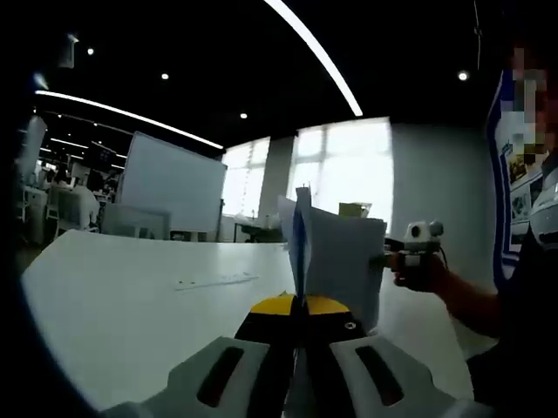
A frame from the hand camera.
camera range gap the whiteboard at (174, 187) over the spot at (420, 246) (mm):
753
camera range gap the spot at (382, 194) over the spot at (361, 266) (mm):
2080
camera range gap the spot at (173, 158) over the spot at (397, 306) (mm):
657
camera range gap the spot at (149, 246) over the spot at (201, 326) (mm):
355
